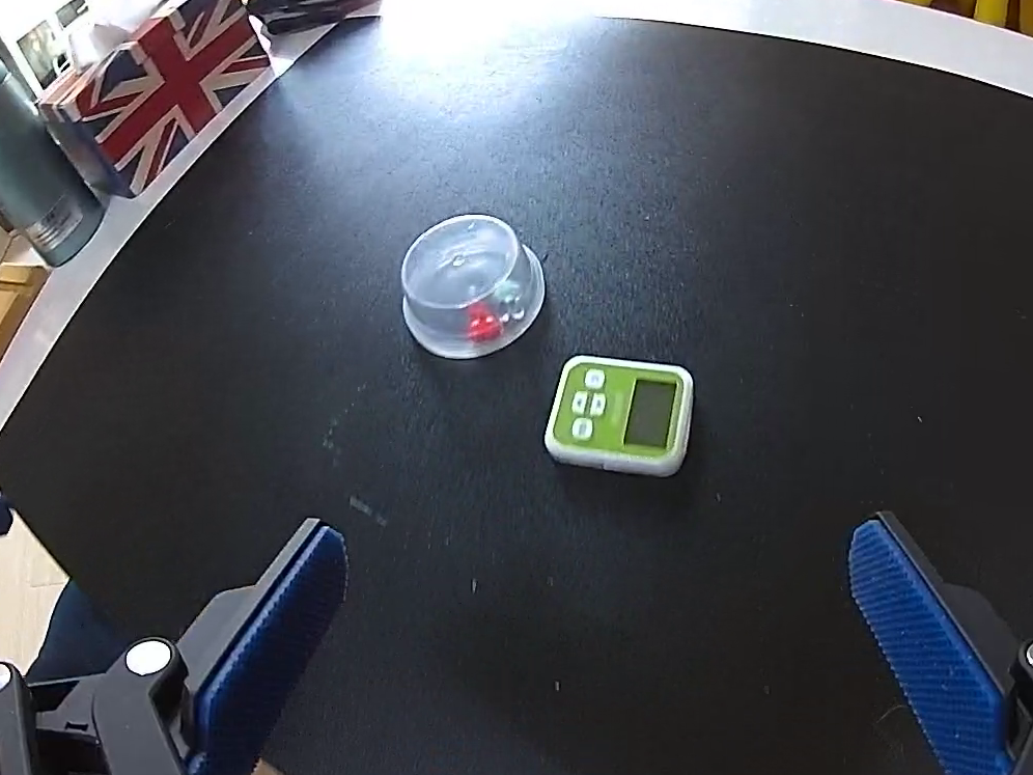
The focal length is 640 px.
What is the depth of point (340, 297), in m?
0.276
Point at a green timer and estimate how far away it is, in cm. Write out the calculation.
Location: (618, 417)
Endpoints: (552, 407), (690, 425)
Apparent size = sqrt((690 - 552)^2 + (425 - 407)^2) = 139 px
Actual size: about 4.8 cm
Depth = focal length * actual size / apparent size = 640 * 4.8 / 139 = 22.1 cm
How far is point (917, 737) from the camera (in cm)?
14.8
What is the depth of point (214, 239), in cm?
31.9
